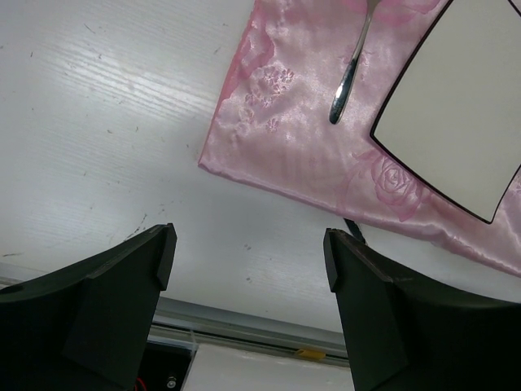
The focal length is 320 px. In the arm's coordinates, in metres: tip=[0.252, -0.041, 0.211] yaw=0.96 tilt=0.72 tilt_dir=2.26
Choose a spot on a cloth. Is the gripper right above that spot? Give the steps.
Cloth: pixel (272, 142)
Where the gripper would land: (211, 177)
Error right in the image ~ 0.064 m
Error up in the image ~ 0.039 m
Image right, in the arm's axes = (cos(yaw), sin(yaw)) = (cos(0.96), sin(0.96)) = (0.574, 0.819)
Image up, in the arm's axes = (-sin(yaw), cos(yaw)) = (-0.819, 0.574)
Move = error right * image right + error up * image up = 0.064 * (0.574, 0.819) + 0.039 * (-0.819, 0.574) = (0.005, 0.075) m
New position = tip + move = (0.252, -0.041) + (0.005, 0.075) = (0.257, 0.034) m
Distance to move = sqrt(0.005**2 + 0.075**2) = 0.075 m
Lined up (within 0.02 m)? 0.075 >= 0.02, so no
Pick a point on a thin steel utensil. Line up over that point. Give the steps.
Thin steel utensil: pixel (343, 94)
Where the gripper would land: (211, 177)
Error right in the image ~ 0.143 m
Error up in the image ~ 0.090 m
Image right, in the arm's axes = (cos(yaw), sin(yaw)) = (cos(0.96), sin(0.96)) = (0.574, 0.819)
Image up, in the arm's axes = (-sin(yaw), cos(yaw)) = (-0.819, 0.574)
Move = error right * image right + error up * image up = 0.143 * (0.574, 0.819) + 0.090 * (-0.819, 0.574) = (0.008, 0.169) m
New position = tip + move = (0.252, -0.041) + (0.008, 0.169) = (0.260, 0.128) m
Distance to move = sqrt(0.008**2 + 0.169**2) = 0.169 m
Lined up already (within 0.02 m)? 0.169 >= 0.02, so no
